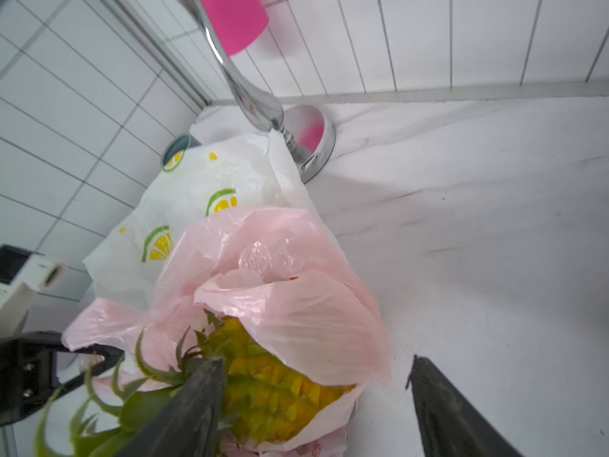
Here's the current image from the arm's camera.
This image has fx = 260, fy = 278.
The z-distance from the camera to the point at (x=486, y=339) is 8 in.
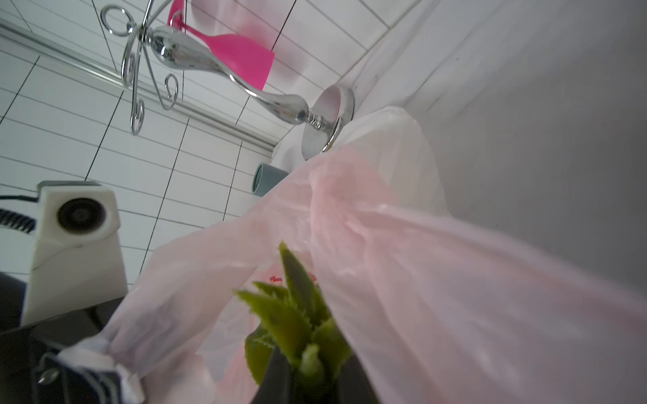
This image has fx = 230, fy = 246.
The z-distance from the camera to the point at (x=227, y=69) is 14 in.
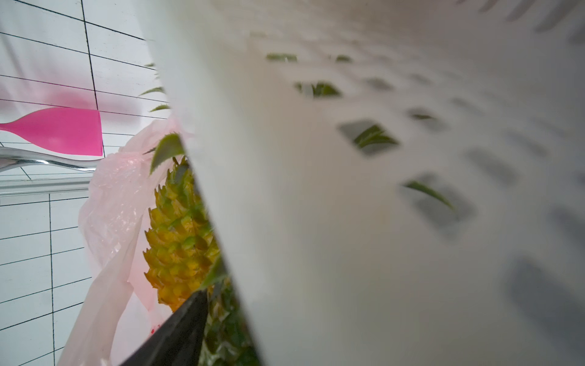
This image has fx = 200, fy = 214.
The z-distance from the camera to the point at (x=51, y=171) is 22 in.
